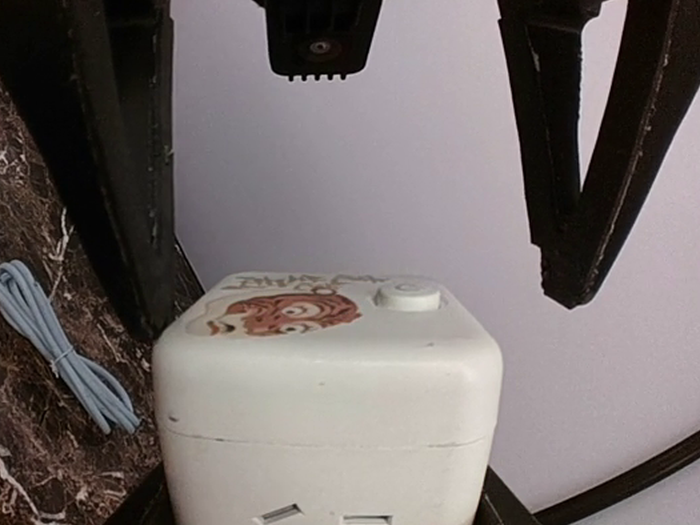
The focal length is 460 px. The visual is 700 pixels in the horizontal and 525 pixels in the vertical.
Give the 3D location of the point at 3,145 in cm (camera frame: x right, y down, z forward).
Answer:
(-34.6, -11.5, 35.5)

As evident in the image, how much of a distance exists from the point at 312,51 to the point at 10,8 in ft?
0.406

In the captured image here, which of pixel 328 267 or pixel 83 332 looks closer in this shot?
pixel 83 332

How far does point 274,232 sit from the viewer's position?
1.960 feet

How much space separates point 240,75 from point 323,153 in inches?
6.31

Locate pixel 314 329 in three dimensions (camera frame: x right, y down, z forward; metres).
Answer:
(-0.005, 0.010, 0.069)

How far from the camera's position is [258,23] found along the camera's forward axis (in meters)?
0.552

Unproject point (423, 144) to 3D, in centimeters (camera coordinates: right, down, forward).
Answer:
(9.2, -14.5, 54.8)

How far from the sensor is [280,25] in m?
0.133

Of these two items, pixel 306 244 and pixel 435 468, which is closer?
pixel 435 468

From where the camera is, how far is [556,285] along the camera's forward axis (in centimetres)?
8.4

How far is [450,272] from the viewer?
569mm

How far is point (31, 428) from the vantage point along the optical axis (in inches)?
10.79

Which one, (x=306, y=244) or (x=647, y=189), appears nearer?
(x=647, y=189)

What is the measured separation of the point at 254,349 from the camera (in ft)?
0.207

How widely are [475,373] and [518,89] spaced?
2.54 inches

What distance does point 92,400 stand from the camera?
0.309m

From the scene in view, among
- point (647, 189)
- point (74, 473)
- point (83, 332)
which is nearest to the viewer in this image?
point (647, 189)

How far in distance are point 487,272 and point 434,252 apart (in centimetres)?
7.3

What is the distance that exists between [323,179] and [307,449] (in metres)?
0.529

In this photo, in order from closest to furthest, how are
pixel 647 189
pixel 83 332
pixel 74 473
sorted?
pixel 647 189, pixel 74 473, pixel 83 332

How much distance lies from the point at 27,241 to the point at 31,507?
0.235 meters

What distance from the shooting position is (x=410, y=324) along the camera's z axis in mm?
72
